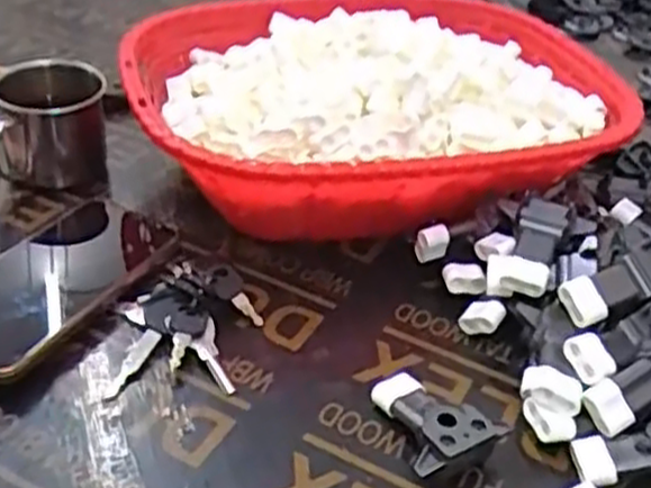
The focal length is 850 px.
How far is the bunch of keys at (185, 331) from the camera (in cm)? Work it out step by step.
Edges: (118, 314), (259, 315)
Physical span ≈ 8.2 cm
Apparent span = √((259 - 118)² + (315 - 314)²) = 141 px
Depth = focal length × physical span / apparent span = 850 × 8.2 / 141 = 49.4 cm
